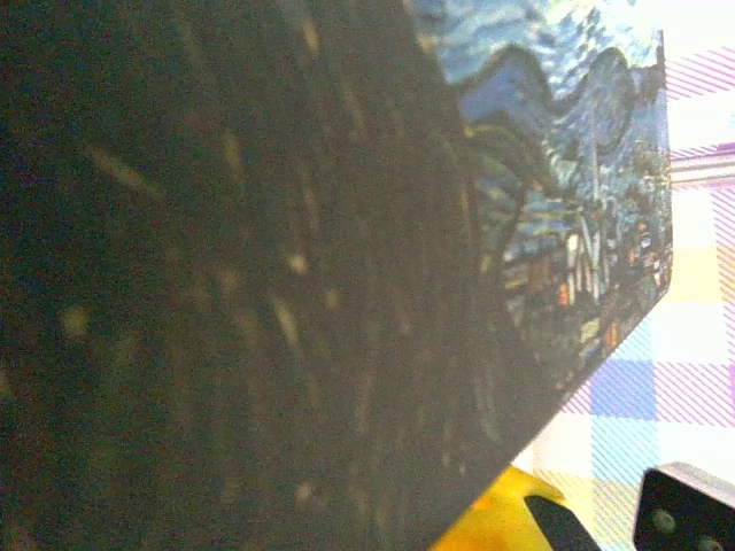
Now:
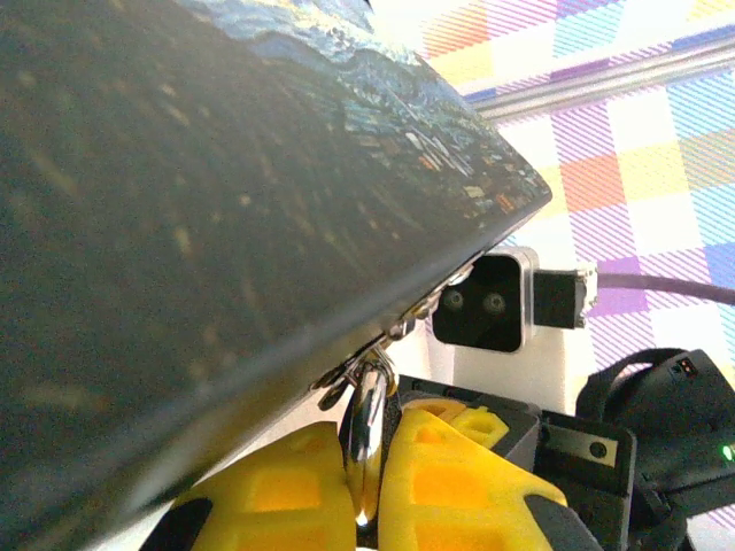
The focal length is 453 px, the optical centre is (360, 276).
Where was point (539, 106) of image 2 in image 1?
[697, 178]
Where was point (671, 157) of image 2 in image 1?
out of view
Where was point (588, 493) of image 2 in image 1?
out of view
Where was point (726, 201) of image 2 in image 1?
out of view
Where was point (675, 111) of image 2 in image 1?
out of view
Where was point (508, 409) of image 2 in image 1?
out of view
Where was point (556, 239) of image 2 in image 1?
[702, 329]
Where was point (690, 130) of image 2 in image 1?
out of view
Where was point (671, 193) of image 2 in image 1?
out of view
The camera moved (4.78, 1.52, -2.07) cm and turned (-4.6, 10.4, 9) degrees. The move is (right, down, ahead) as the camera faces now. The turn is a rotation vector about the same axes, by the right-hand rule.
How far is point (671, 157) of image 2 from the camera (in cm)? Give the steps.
In image 1: out of view, so can't triangulate
Depth by eye ≈ 71.2 cm
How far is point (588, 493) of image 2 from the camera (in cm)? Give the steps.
In image 1: out of view, so can't triangulate
Depth by eye ≈ 16.4 cm
